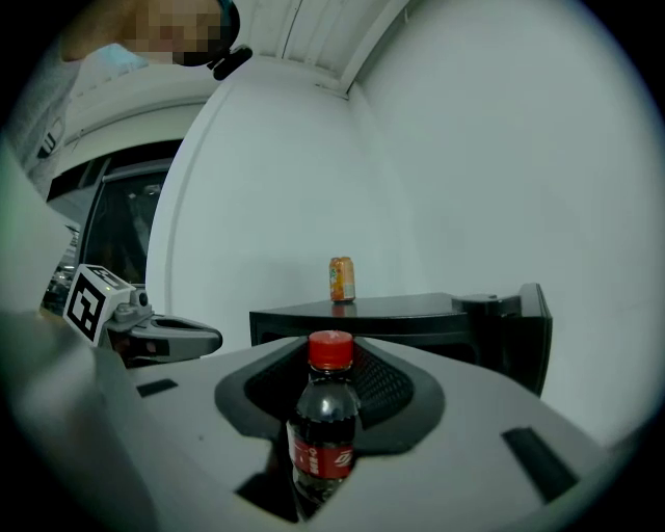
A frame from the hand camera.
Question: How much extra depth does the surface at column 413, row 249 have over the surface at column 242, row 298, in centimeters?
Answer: 12.5 cm, approximately.

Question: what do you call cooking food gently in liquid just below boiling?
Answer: Simmering

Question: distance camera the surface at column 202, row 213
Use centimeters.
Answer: The camera is 49.9 cm from the surface at column 202, row 213.

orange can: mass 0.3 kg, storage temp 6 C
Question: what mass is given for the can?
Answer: The can's mass is given as 0.3 kg.

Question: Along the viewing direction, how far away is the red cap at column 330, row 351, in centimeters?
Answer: It's about 9.6 cm away.

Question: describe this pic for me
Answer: A fisheye view shows a bottle of dark drink close to the camera, with an orange can on a black surface behind it and white walls around.

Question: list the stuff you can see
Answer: A bottle of dark liquid, an orange can, a black surface, a cube with a black and white marker, white walls and part of a person.

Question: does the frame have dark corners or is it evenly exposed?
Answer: The corners are dark, with heavy fisheye vignetting around the frame.

